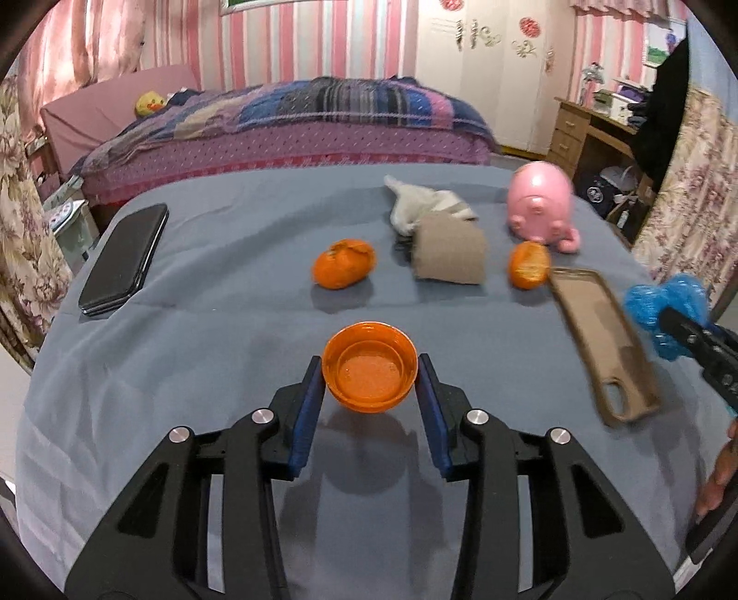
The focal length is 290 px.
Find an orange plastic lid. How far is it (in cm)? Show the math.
Position in the image: (370, 361)
Edges: (322, 367), (417, 367)
Apparent size = 417 - 322 = 95 px
True size ≈ 3.8 cm
Distance = focal length × true size / apparent size = 290 × 3.8 / 95 = 11.6 cm
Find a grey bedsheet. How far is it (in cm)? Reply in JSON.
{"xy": [229, 319], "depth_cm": 17.7}
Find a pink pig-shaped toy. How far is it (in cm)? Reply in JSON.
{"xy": [539, 195], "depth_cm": 22.4}
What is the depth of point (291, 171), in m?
0.333
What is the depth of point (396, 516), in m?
0.100
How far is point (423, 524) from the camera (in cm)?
9.7
